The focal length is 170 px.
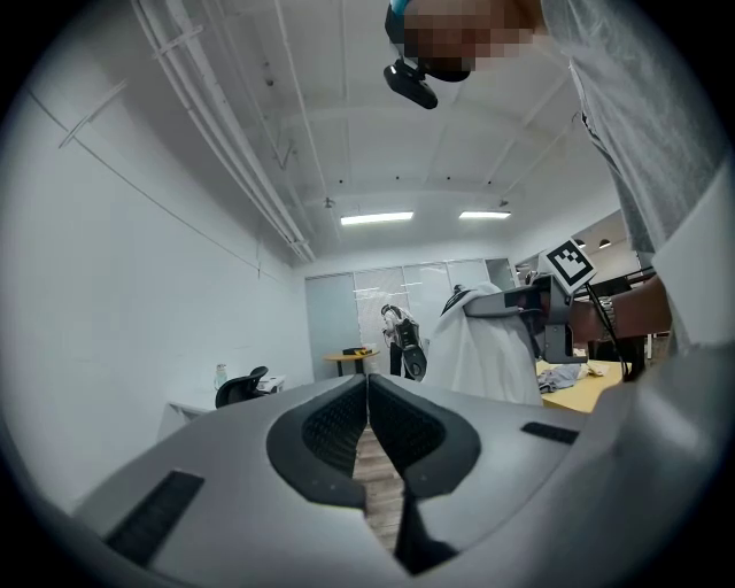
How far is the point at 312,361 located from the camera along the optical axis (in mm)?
3373

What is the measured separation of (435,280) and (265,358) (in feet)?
11.721

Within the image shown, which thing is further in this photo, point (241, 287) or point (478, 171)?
point (478, 171)

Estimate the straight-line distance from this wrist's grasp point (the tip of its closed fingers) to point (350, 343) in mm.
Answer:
3490

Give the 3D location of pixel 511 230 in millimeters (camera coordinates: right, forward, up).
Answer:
(4065, 3824, 1773)

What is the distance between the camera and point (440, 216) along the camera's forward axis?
3758mm

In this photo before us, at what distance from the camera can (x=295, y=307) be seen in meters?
3.434

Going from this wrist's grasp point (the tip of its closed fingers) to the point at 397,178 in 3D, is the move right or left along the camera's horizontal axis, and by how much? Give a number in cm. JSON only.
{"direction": "right", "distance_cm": 59.8}

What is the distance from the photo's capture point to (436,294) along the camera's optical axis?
3.676 metres

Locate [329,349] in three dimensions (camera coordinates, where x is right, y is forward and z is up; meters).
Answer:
(-0.752, 3.418, -1.152)

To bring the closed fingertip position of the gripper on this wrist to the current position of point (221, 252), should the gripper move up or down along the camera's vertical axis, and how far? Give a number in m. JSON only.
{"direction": "up", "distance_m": 0.499}

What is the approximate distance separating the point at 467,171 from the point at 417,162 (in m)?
1.130

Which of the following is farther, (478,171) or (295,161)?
(478,171)

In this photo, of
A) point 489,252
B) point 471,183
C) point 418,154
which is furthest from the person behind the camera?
point 489,252

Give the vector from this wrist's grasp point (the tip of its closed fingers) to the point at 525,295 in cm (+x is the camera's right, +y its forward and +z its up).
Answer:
(20.5, 7.3, 5.1)

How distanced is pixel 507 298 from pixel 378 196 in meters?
3.336

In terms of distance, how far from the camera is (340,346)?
11.273 ft

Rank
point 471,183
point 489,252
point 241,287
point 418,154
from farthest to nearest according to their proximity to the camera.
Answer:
point 489,252
point 471,183
point 418,154
point 241,287

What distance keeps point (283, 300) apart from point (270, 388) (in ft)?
6.620

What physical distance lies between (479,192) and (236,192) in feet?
14.242

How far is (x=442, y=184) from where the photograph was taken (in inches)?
116.81

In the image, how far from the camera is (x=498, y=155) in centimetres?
223.1

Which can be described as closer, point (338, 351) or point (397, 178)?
point (397, 178)

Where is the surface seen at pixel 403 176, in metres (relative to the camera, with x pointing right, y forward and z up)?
(0.709, 2.832, 2.197)

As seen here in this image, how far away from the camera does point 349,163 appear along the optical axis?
2457 millimetres

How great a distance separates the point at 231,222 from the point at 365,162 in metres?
2.245

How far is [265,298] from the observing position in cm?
239.7
